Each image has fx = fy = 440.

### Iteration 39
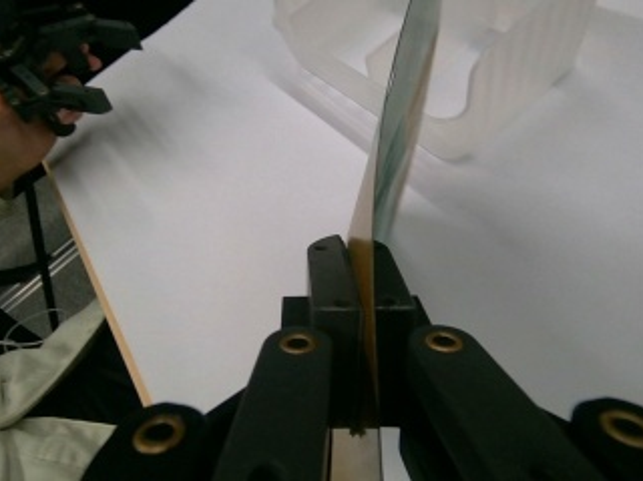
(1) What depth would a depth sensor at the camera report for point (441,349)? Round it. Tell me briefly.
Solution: I'd estimate 0.07 meters.
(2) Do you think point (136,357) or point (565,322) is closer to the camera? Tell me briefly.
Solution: That would be point (565,322).

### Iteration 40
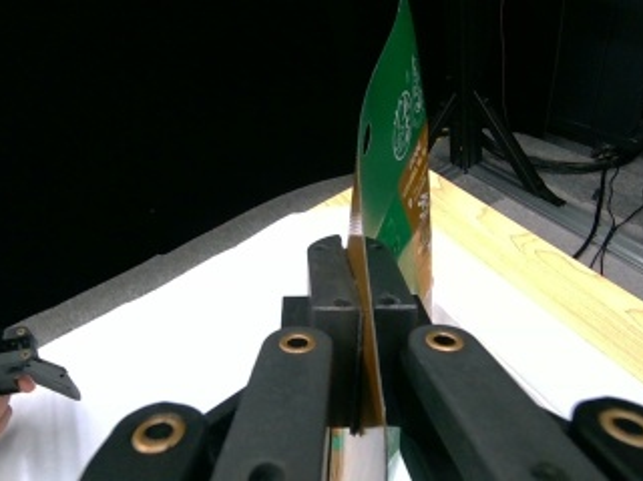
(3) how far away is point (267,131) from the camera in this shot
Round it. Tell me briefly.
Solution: 1.21 meters, roughly.
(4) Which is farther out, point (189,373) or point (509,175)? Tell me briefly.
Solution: Point (509,175).
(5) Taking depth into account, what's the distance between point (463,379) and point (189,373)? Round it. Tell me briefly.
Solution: Roughly 0.38 meters in a straight line.

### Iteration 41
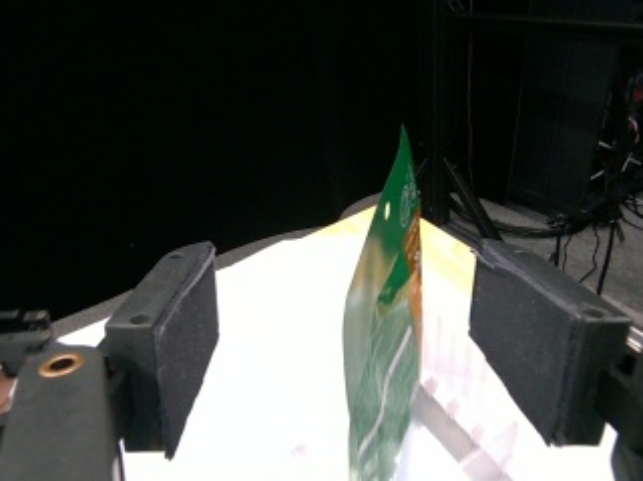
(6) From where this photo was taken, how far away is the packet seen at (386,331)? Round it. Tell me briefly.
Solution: That's 0.20 meters.
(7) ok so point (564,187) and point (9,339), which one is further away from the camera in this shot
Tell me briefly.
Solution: The more distant is point (564,187).
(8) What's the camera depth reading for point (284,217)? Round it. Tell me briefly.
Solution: About 1.40 meters from the camera.
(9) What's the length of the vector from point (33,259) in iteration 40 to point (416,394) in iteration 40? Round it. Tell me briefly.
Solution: 1.22 meters

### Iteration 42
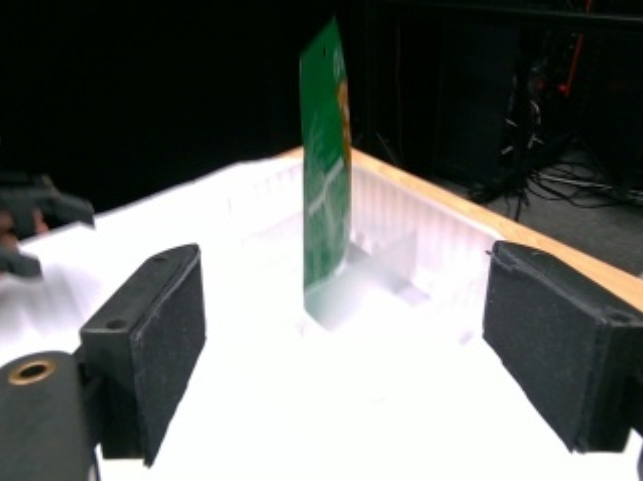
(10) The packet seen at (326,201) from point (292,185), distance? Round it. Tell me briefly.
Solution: Best guess: 0.13 meters.
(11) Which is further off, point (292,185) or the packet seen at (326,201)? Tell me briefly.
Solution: The farther one is point (292,185).
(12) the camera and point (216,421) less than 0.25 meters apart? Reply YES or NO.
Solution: NO
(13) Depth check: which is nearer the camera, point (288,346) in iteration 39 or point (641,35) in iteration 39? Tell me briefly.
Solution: Point (288,346) in iteration 39, I think.
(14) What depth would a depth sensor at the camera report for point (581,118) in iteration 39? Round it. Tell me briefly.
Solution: About 0.30 meters from the camera.
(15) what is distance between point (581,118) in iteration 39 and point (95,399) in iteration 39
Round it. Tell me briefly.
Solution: It's about 0.43 meters.
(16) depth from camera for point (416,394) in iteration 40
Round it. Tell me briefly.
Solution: Roughly 0.07 meters.
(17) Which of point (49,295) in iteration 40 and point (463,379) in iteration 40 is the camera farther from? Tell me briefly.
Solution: Point (49,295) in iteration 40 is deeper.
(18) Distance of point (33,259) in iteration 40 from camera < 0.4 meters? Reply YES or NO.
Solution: NO
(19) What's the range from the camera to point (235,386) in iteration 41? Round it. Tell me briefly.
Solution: 0.40 meters, roughly.
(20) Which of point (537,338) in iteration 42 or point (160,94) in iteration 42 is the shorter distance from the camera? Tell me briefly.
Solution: Point (537,338) in iteration 42 is closer.
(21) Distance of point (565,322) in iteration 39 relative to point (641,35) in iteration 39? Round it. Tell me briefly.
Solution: Straight line: 0.23 meters.
